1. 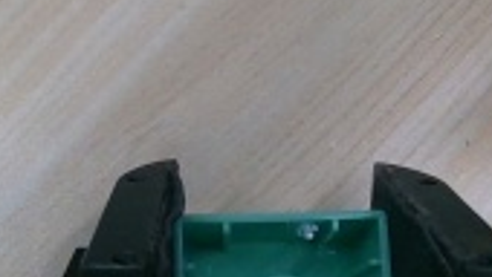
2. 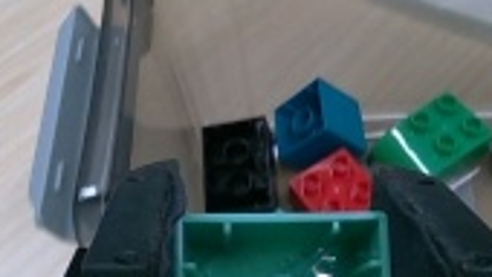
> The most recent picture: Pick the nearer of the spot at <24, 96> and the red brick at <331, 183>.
The closer one is the red brick at <331, 183>.
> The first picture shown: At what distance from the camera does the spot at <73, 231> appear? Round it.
I'd say 12 cm.
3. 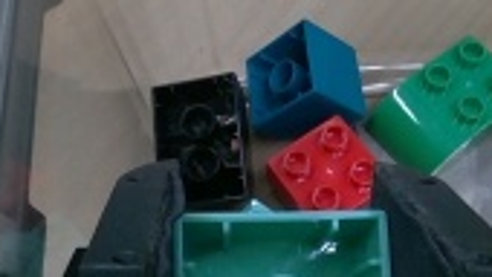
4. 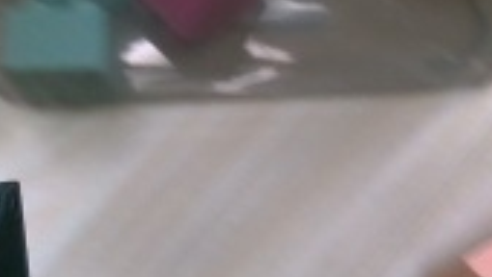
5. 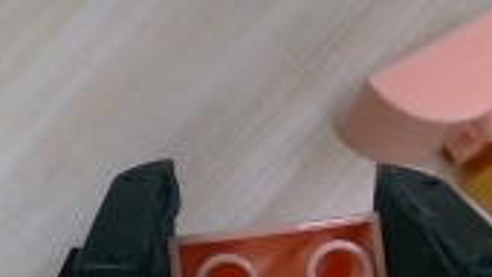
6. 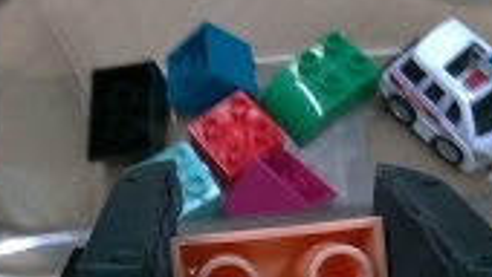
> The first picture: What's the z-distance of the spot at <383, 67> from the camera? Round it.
The camera is 13 cm from the spot at <383, 67>.
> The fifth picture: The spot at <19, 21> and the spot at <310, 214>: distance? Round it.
Just about 9 cm.
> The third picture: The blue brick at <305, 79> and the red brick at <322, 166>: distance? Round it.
3 cm
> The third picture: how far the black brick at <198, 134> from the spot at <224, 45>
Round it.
About 6 cm, straight-line.
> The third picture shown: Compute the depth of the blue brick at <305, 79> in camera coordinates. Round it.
23 cm or so.
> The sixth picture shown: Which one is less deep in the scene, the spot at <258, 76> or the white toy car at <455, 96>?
the white toy car at <455, 96>
